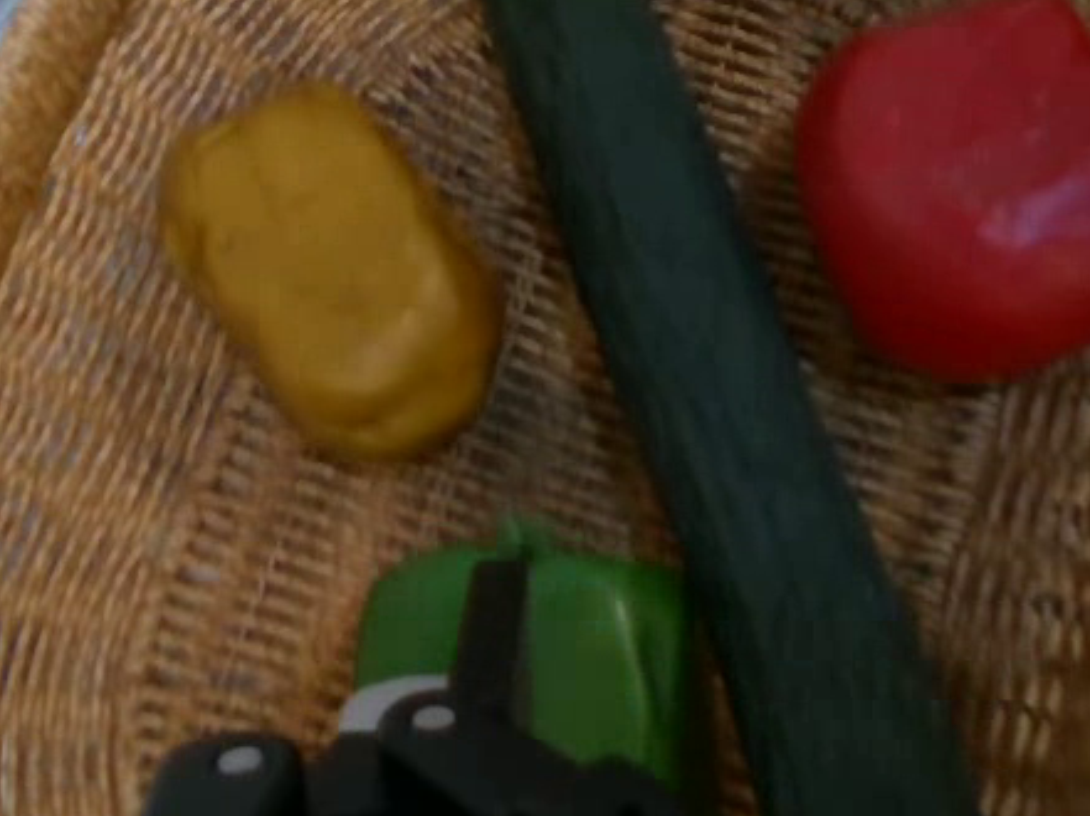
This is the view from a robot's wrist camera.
<question>Printing this photo line by line beginning at the top, would the cucumber start printing later than the red pepper near (984,176)?</question>
<answer>Yes.</answer>
<question>Seen from the camera, in which direction would pushing the red pepper near (984,176) sideways first bring it nearer to the yellow-orange pepper near (297,218): right or left?</question>
<answer>Left.</answer>
<question>Seen from the camera, in which direction would pushing the yellow-orange pepper near (297,218) sideways first bring it nearer to the red pepper near (984,176): right or left?</question>
<answer>Right.</answer>
<question>Cropping in from just one edge, from which edge, top or bottom, would the cucumber survive longer than the red pepper near (984,176)?</question>
<answer>Top.</answer>
<question>Moving sideways, through which edge could the cucumber leave the frame after the shorter trip: right or left?</question>
<answer>Right.</answer>
